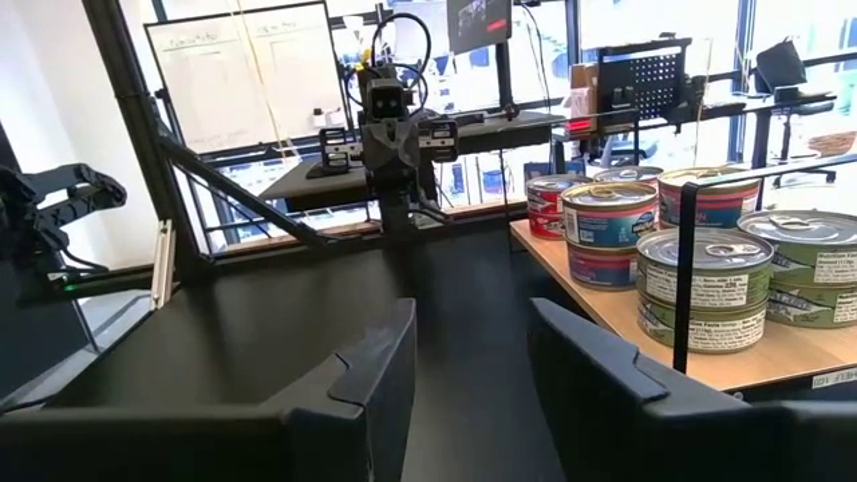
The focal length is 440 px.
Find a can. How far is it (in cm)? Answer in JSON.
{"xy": [611, 208], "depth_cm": 37.6}
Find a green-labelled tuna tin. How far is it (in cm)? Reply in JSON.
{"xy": [810, 234], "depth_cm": 30.1}
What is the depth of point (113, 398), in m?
0.419
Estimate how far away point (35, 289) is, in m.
0.634
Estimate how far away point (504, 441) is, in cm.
30.5
